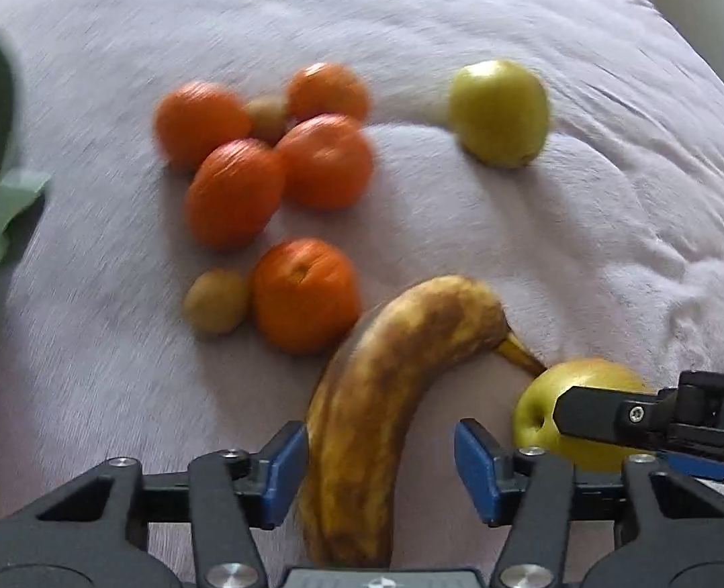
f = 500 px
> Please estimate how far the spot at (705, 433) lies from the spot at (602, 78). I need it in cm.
I get 44.6 centimeters.
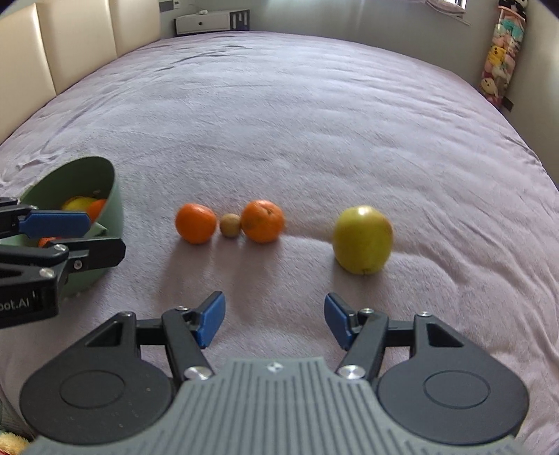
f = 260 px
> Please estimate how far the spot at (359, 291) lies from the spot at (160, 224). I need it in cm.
I get 24.7 centimeters.
